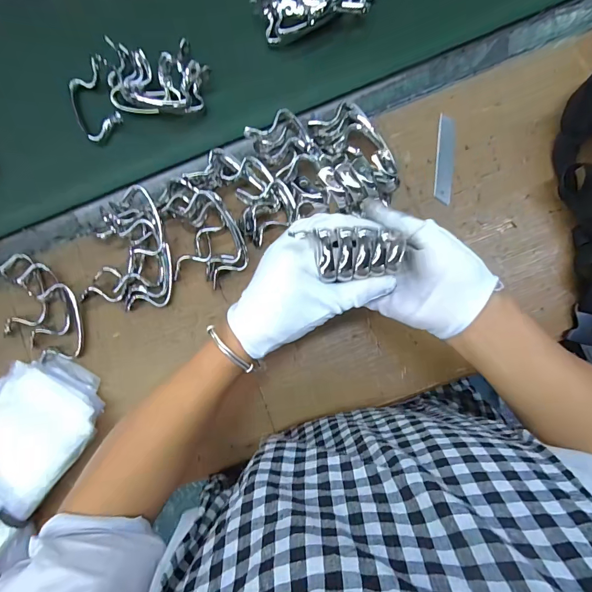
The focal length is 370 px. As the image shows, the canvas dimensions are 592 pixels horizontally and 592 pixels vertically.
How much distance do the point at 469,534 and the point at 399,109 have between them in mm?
432

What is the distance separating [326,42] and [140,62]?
23.0 cm

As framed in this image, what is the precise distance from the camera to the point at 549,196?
0.42 meters

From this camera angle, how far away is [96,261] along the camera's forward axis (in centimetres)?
43.4

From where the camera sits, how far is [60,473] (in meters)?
0.38

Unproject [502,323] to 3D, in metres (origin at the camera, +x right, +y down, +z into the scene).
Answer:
(0.159, 0.022, 0.286)

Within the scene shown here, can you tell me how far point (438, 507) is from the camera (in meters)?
0.19

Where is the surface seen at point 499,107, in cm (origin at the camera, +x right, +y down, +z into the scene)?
(23.6, -21.8, 44.3)

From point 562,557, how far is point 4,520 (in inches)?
19.23

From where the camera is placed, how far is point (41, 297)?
1.361ft

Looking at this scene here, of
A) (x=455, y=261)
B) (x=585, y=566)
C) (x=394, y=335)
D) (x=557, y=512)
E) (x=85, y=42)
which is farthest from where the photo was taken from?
(x=85, y=42)

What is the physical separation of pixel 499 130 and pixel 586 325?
9.32 inches

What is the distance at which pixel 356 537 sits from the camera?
0.611 feet

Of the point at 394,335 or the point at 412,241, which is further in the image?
the point at 394,335

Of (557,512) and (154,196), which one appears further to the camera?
(154,196)

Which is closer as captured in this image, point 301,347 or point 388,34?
point 301,347

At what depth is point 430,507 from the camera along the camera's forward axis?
19.4 centimetres

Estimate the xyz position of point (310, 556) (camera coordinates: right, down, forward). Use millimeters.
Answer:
(7, 125, 171)

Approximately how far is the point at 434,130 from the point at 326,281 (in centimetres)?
27.8

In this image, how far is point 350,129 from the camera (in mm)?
420

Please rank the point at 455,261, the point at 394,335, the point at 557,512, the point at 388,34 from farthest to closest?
the point at 388,34 → the point at 394,335 → the point at 455,261 → the point at 557,512

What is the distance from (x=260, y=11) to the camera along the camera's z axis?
1.481 feet

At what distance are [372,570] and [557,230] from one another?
410 millimetres
